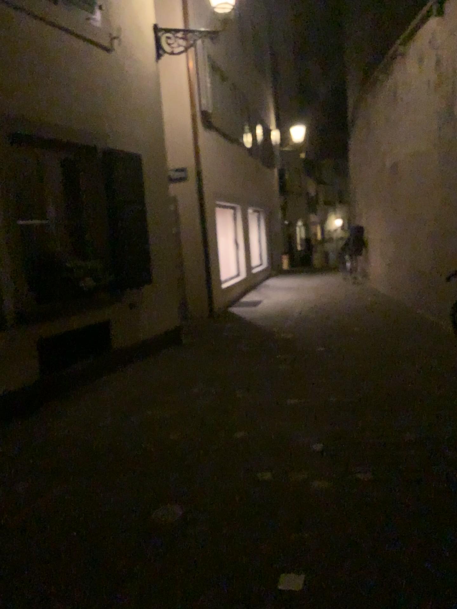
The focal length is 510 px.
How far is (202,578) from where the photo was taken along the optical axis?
230 cm

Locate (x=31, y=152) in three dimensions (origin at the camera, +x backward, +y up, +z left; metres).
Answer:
(-4.68, 1.32, 1.79)

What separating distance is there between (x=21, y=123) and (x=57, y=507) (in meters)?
3.33

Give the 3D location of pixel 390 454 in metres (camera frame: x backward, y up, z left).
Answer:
(-3.28, -1.00, -1.04)

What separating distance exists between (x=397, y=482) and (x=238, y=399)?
1.92 m

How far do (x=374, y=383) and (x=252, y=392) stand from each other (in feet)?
3.64

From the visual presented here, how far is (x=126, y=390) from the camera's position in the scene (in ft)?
16.2

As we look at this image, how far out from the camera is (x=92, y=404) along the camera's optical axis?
4.57 meters

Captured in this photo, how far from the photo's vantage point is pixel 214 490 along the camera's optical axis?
10.1 ft

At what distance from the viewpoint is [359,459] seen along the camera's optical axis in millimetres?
3254

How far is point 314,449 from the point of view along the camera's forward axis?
3.47 meters

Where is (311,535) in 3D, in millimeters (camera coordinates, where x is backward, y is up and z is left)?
(-2518, -1162, -412)

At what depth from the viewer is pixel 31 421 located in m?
4.23

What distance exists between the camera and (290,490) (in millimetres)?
2979

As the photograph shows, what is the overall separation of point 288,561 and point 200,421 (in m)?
1.91

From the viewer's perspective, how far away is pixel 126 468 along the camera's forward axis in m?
3.38
